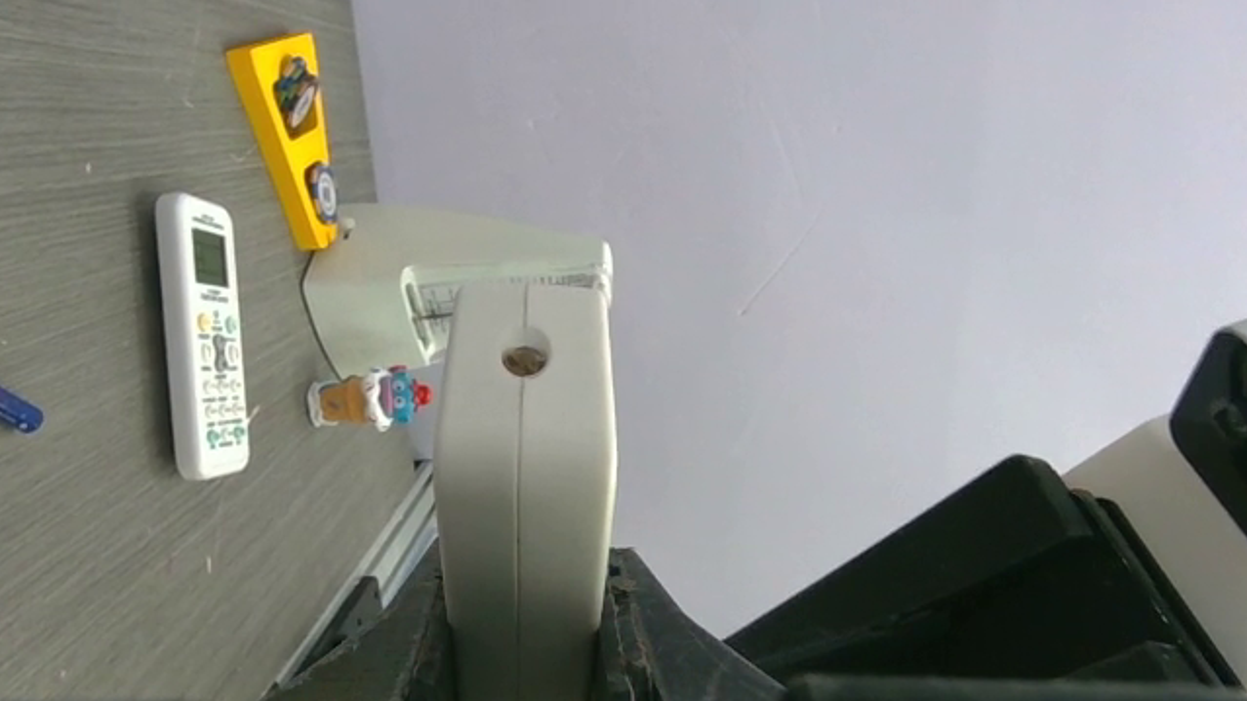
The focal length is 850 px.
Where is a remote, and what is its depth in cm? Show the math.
Location: (194, 225)
Edge pixels: (192, 196), (215, 478)
Span in pixels = √((215 - 192)² + (478 - 196)²) = 283 px
Actual span ≈ 13.2 cm
Distance from the camera = focal length × actual span / span in pixels = 850 × 13.2 / 283 = 39.6 cm
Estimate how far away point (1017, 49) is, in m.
0.66
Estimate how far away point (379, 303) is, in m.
0.56
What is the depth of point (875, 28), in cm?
66.5
